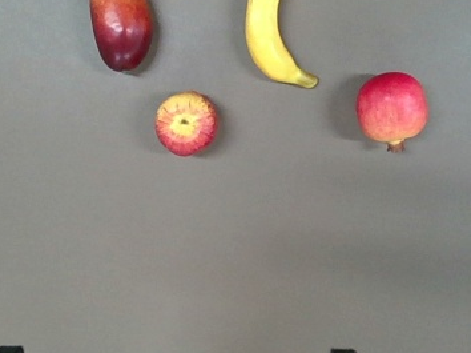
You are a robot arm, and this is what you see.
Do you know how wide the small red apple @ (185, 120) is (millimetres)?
about 70 mm
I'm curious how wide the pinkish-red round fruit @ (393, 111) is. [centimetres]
about 7.7 cm
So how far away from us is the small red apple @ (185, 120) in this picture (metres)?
about 0.565 m
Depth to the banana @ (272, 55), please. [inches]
about 22.6 in
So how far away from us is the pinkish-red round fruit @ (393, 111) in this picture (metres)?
about 0.545 m
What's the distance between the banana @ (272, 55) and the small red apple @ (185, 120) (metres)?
about 0.121 m
